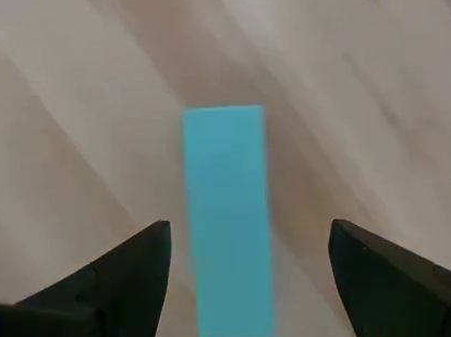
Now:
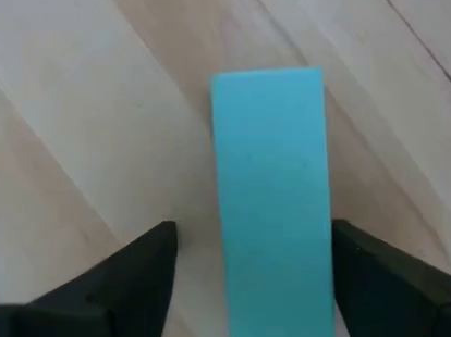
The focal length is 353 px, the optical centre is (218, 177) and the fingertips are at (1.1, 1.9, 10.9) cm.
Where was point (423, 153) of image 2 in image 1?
[365, 163]
